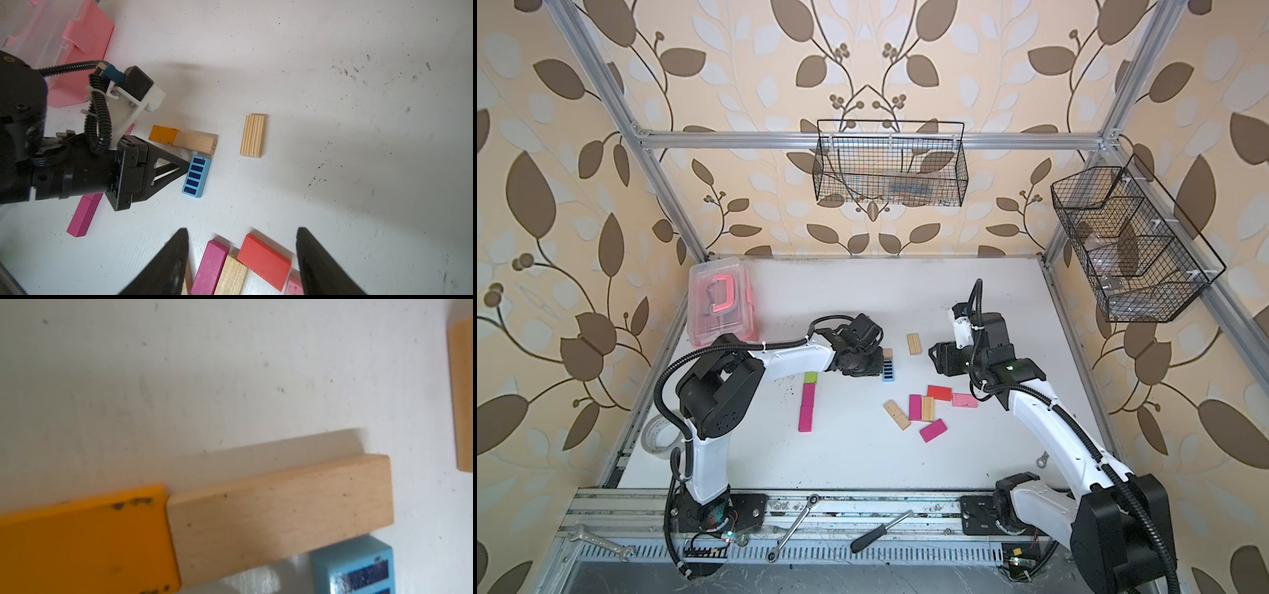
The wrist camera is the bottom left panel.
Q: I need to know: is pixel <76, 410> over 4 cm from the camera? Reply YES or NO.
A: YES.
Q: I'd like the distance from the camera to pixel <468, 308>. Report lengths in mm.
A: 100 mm.
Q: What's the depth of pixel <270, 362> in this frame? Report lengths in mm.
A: 90 mm.
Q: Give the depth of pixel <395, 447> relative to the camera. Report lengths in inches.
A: 3.8 in.
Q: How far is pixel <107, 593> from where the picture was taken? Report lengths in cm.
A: 7.4 cm.
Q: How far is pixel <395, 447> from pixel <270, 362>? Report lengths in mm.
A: 60 mm.
